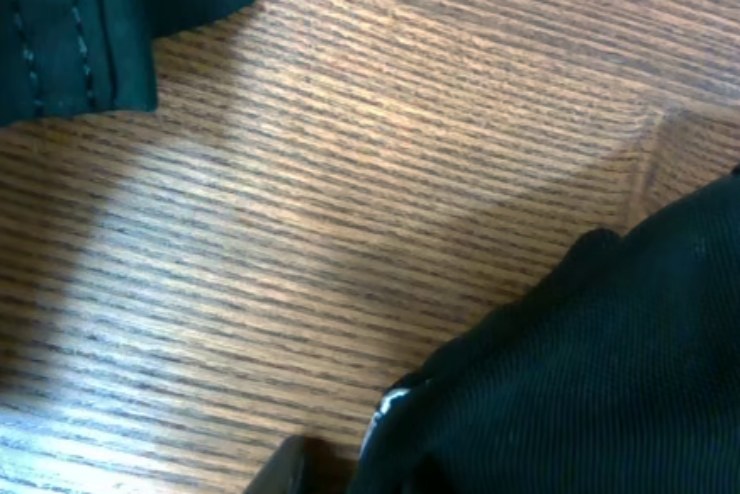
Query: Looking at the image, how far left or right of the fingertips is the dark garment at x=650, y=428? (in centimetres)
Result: Right: 5.3 centimeters
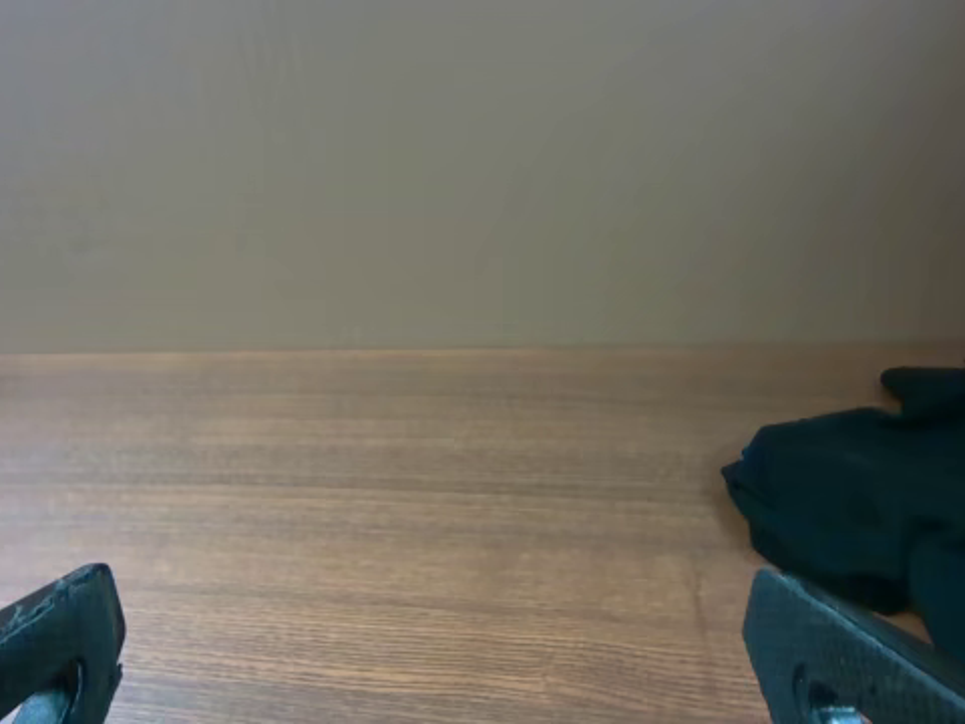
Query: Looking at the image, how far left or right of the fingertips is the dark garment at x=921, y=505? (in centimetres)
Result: Right: 24.7 centimeters
